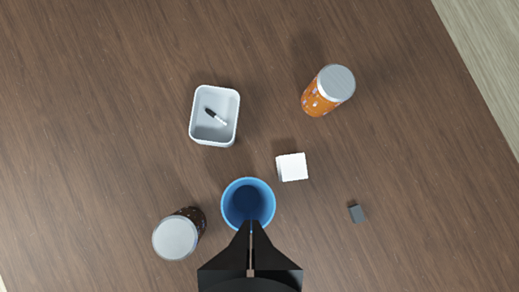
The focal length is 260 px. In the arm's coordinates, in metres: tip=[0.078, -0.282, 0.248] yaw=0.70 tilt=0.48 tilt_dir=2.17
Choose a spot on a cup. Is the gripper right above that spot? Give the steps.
Cup: pixel (247, 203)
Going straight down, the gripper lands at: (243, 194)
Gap right in the picture ≈ 0.009 m
Gap up in the picture ≈ -0.017 m
Picture right, in the arm's axes = (cos(yaw), sin(yaw)) = (cos(0.70), sin(0.70)) = (0.765, 0.644)
Picture up, in the arm's axes = (-sin(yaw), cos(yaw)) = (-0.644, 0.765)
Move = gap right × picture right + gap up × picture up = 0.009 × (0.765, 0.644) + (-0.017) × (-0.644, 0.765) = (0.018, -0.007) m
Goal = tip + move = (0.078, -0.282) + (0.018, -0.007) = (0.096, -0.289) m
Length of the move = √(0.018² + (-0.007)²) = 0.019 m
Lined up (within 0.02 m)? 0.019 < 0.02, so yes
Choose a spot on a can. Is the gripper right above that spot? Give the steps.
Can: pixel (179, 234)
Going straight down, the gripper lands at: (243, 194)
Gap right in the picture ≈ -0.094 m
Gap up in the picture ≈ -0.049 m
Picture right, in the arm's axes = (cos(yaw), sin(yaw)) = (cos(0.70), sin(0.70)) = (0.765, 0.644)
Picture up, in the arm's axes = (-sin(yaw), cos(yaw)) = (-0.644, 0.765)
Move = gap right × picture right + gap up × picture up = -0.094 × (0.765, 0.644) + (-0.049) × (-0.644, 0.765) = (-0.040, -0.098) m
Goal = tip + move = (0.078, -0.282) + (-0.040, -0.098) = (0.038, -0.380) m
Length of the move = √((-0.040)² + (-0.098)²) = 0.106 m
Lined up (within 0.02 m)? 0.106 ≥ 0.02, so no
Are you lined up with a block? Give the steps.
Block: pixel (291, 167)
Going straight down, the gripper lands at: (243, 194)
Gap right in the picture ≈ 0.088 m
Gap up in the picture ≈ 0.052 m
Picture right, in the arm's axes = (cos(yaw), sin(yaw)) = (cos(0.70), sin(0.70)) = (0.765, 0.644)
Picture up, in the arm's axes = (-sin(yaw), cos(yaw)) = (-0.644, 0.765)
Move = gap right × picture right + gap up × picture up = 0.088 × (0.765, 0.644) + 0.052 × (-0.644, 0.765) = (0.034, 0.096) m
Goal = tip + move = (0.078, -0.282) + (0.034, 0.096) = (0.112, -0.186) m
Length of the move = √(0.034² + 0.096²) = 0.102 m
Lined up (within 0.02 m)? 0.102 ≥ 0.02, so no
